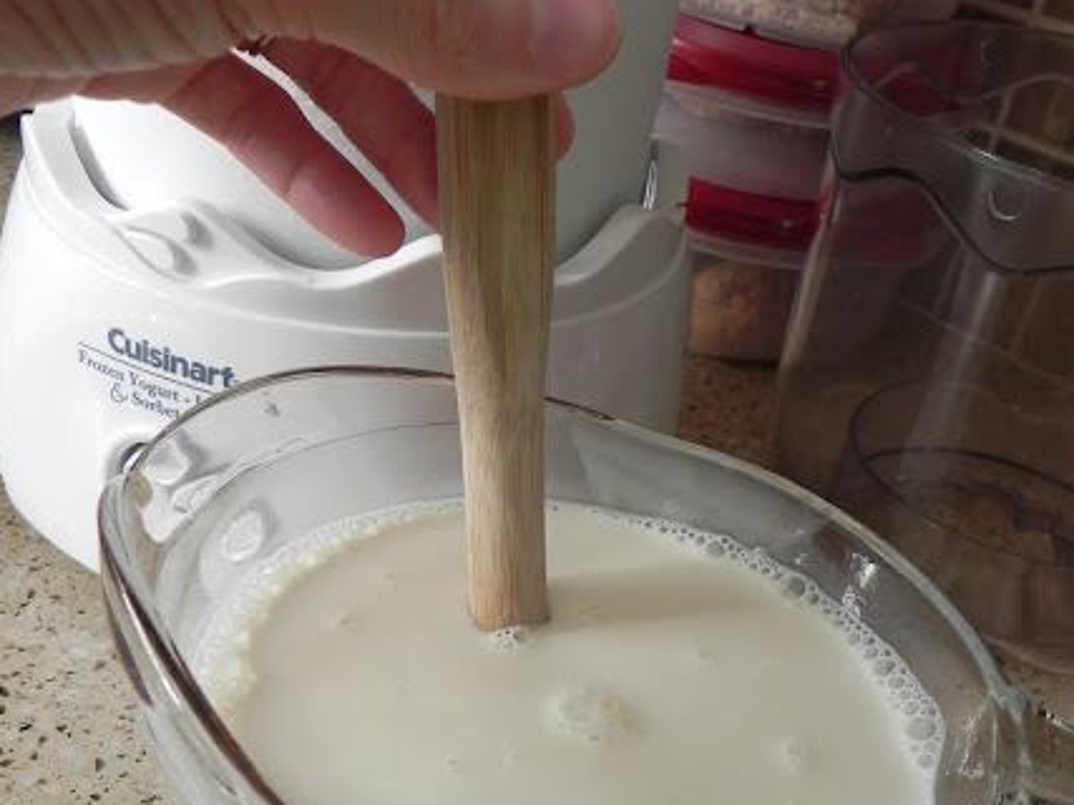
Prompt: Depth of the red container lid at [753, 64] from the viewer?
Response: 84.1 cm

